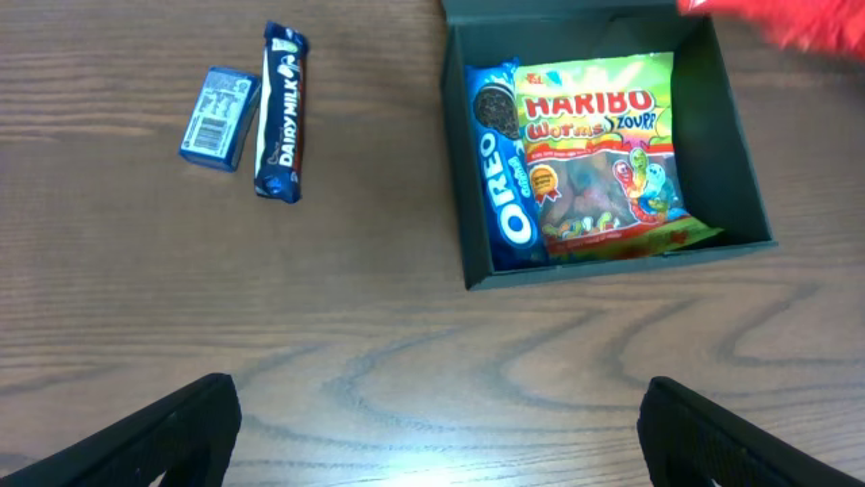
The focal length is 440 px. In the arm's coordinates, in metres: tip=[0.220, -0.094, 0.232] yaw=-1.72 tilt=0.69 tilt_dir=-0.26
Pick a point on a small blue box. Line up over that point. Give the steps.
Small blue box: pixel (211, 146)
Going straight down, the gripper lands at: (404, 362)
Error right in the image ≈ -0.151 m
Error up in the image ≈ 0.157 m
Image right, in the arm's axes = (cos(yaw), sin(yaw)) = (cos(-1.72), sin(-1.72)) = (-0.149, -0.989)
Image up, in the arm's axes = (-sin(yaw), cos(yaw)) = (0.989, -0.149)
Move = error right · image right + error up · image up = -0.151 · (-0.149, -0.989) + 0.157 · (0.989, -0.149) = (0.178, 0.126) m
Target = tip + move = (0.220, -0.094) + (0.178, 0.126) = (0.398, 0.032) m
Distance to move = √(0.178² + 0.126²) = 0.218 m
Already lined up (within 0.02 m)? 0.218 ≥ 0.02, so no
